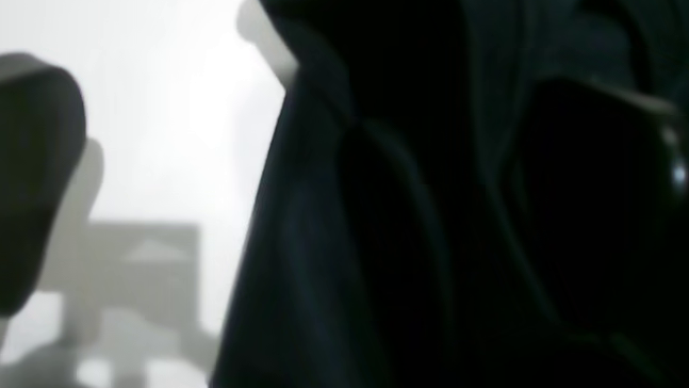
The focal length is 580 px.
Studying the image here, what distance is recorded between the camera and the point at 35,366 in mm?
165

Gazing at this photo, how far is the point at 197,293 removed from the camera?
173 millimetres

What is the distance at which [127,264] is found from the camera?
0.553 ft

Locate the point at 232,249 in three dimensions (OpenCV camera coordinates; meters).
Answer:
(-0.034, 0.017, 0.174)

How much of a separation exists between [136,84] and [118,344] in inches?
3.04

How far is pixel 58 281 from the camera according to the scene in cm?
16.5

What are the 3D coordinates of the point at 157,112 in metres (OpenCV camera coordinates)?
(-0.056, -0.024, 0.167)

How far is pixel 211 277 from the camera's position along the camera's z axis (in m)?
0.173

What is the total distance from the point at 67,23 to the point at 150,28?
0.024m

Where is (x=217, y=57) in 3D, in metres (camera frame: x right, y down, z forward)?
(-0.038, -0.041, 0.170)

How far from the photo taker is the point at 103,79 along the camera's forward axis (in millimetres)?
164

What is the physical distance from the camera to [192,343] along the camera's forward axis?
17.3 centimetres

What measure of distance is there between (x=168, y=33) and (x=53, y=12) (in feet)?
0.111

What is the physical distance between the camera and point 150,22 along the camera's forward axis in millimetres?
165

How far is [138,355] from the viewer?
171 mm

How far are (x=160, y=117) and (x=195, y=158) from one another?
0.016 m
